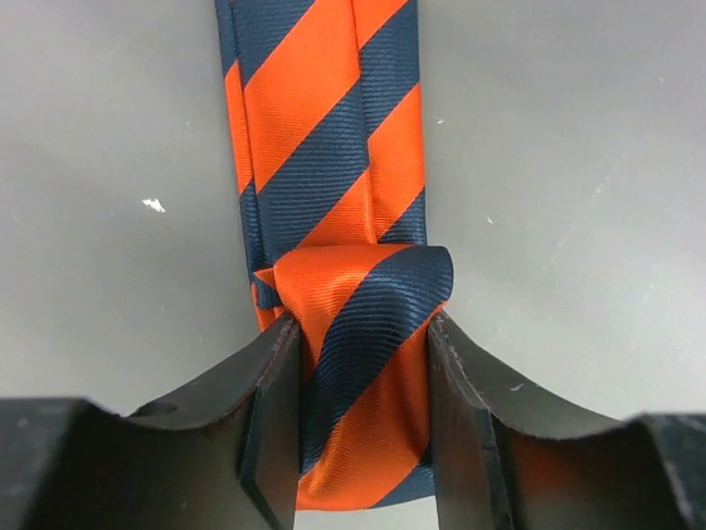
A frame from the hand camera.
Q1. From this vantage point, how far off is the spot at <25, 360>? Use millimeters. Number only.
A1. 156

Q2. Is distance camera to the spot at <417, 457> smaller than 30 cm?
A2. Yes.

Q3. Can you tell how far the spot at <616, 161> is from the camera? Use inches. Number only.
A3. 6.3

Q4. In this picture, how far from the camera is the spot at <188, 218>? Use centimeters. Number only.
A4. 15.2

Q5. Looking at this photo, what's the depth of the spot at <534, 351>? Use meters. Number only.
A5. 0.170

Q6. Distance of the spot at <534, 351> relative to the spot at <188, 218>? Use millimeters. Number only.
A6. 123

